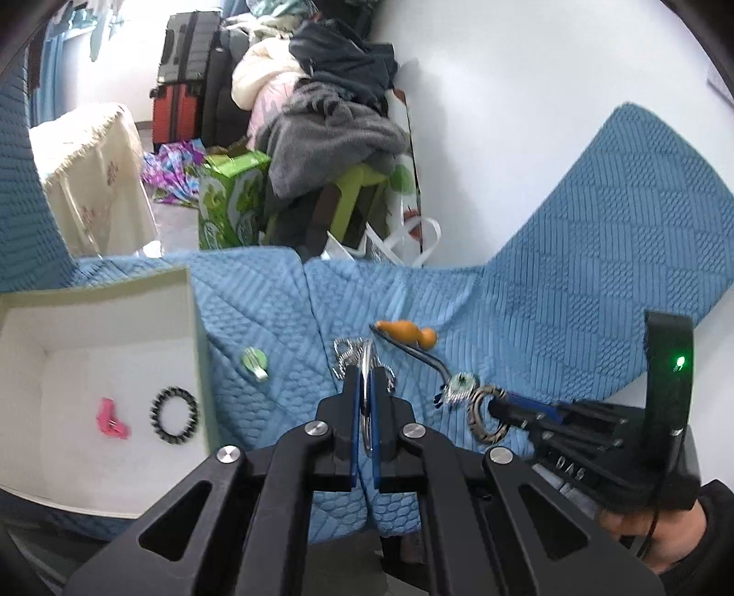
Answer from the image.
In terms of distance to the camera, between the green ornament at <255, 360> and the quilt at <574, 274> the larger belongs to the quilt.
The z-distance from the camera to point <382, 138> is 547 millimeters.
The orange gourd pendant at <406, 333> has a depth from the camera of 340 millimeters.
